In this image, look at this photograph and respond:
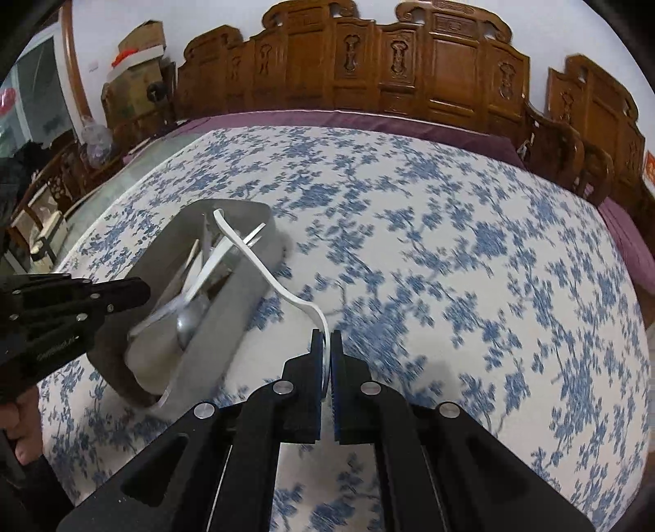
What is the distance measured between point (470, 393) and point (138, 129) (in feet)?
6.500

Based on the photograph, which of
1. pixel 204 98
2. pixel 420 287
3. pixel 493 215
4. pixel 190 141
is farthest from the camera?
pixel 204 98

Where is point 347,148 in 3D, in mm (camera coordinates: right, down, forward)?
(39, -235, 423)

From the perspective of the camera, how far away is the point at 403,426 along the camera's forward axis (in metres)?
0.061

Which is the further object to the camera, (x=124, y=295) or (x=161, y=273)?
(x=161, y=273)

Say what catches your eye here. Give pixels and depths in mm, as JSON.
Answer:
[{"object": "glossy metal spoon", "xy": [190, 317], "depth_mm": 190}]

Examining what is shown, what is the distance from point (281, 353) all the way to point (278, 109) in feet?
4.391

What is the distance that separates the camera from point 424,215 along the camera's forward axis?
0.945 ft

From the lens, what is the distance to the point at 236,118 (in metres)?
1.081

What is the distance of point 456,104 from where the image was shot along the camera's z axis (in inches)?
30.64

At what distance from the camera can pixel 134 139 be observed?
1134mm

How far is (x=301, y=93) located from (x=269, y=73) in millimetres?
244

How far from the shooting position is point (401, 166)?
0.369 meters

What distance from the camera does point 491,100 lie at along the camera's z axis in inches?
27.25

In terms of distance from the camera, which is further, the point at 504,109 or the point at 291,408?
the point at 504,109

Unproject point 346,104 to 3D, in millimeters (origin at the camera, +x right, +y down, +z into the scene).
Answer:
(95, -802, 976)

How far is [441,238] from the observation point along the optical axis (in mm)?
262

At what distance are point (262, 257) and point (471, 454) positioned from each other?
7.95 inches
